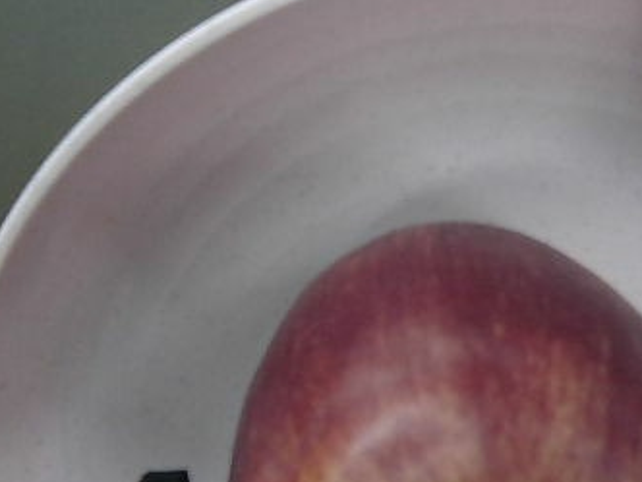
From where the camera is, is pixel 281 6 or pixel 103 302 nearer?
pixel 281 6

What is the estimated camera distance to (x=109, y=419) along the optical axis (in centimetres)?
17.2

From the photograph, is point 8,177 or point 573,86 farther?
point 8,177

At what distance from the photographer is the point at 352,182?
15.8cm

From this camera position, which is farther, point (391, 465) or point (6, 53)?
point (6, 53)

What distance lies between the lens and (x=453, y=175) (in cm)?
15.7

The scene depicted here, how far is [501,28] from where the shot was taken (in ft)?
0.455

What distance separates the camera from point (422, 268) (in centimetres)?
12.3

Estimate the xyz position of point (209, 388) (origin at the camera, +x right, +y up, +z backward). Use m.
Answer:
(-0.021, -0.028, -0.174)

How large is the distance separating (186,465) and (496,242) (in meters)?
0.082

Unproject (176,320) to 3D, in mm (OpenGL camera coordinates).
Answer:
(-26, -15, -168)

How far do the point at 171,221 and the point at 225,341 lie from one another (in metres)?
0.027

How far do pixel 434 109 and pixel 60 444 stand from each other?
9.1 centimetres

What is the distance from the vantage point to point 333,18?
13.4cm

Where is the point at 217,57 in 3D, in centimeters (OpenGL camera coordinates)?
(-1.5, 2.7, -13.5)

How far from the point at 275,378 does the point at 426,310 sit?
23 millimetres

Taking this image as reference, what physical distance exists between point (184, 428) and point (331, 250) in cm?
4.6

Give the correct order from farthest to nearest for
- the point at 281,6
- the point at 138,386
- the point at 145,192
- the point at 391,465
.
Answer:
1. the point at 138,386
2. the point at 145,192
3. the point at 281,6
4. the point at 391,465

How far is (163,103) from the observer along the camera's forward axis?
13.8 centimetres

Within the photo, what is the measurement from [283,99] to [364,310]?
4.4cm

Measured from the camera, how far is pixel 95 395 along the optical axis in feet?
0.554

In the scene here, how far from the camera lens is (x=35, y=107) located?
0.166 meters

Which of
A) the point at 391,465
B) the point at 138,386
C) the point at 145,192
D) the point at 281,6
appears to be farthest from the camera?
the point at 138,386
